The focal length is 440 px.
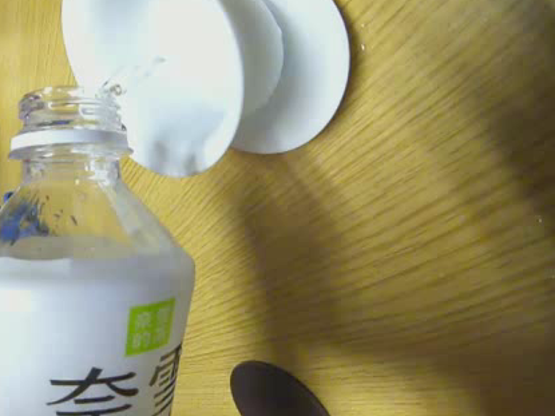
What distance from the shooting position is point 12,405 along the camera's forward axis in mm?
69

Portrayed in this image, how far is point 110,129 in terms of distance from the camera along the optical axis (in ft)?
0.31

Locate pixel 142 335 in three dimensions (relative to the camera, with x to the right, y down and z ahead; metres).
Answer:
(-0.026, 0.029, 0.079)

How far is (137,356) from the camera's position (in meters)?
0.08

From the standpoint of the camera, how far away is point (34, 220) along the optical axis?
0.08m

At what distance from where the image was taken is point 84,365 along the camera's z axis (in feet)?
0.23

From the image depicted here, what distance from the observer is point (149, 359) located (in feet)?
0.27

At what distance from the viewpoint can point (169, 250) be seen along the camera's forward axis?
90 millimetres

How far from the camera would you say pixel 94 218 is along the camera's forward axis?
3.33 inches

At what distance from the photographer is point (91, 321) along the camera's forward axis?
2.82 inches
